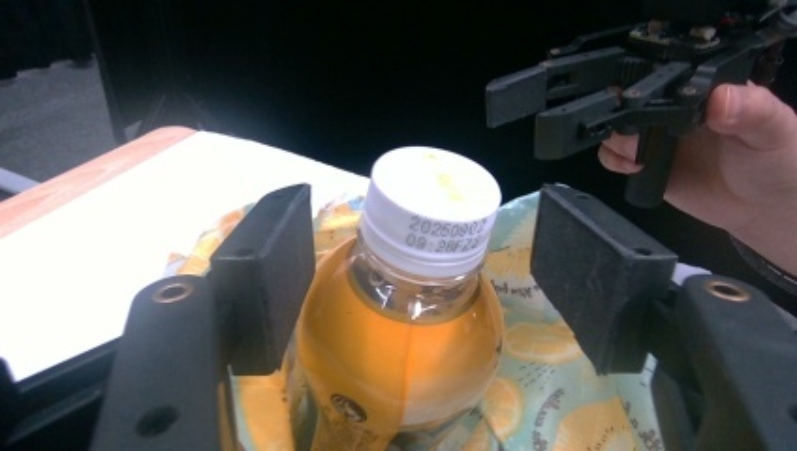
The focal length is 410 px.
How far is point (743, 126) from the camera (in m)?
0.197
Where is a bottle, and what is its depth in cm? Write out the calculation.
Position in the image: (399, 326)
Edges: (307, 298), (497, 298)
Apparent span = 497 − 307 = 190 px
Physical span ≈ 4.6 cm
Distance = focal length × physical span / apparent span = 410 × 4.6 / 190 = 9.9 cm
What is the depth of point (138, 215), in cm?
31.1
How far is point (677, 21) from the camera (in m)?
0.217
